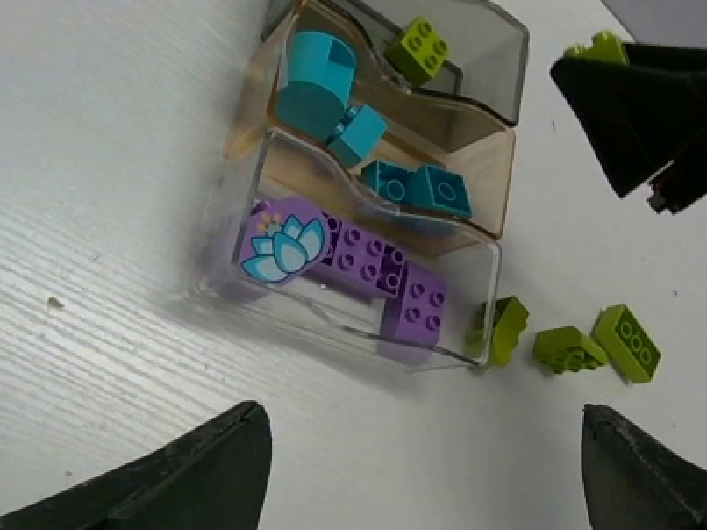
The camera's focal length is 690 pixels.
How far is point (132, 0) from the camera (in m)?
0.36
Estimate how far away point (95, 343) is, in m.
0.33
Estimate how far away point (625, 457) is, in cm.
11.2
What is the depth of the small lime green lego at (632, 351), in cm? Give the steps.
Physical size ≈ 7.2 cm
Edge pixels: (603, 313), (652, 378)
Size in the image = √((652 − 603)² + (378 − 313)²) = 81 px
Depth = focal length × physical size / size in the image = 690 × 7.2 / 81 = 61.3 cm
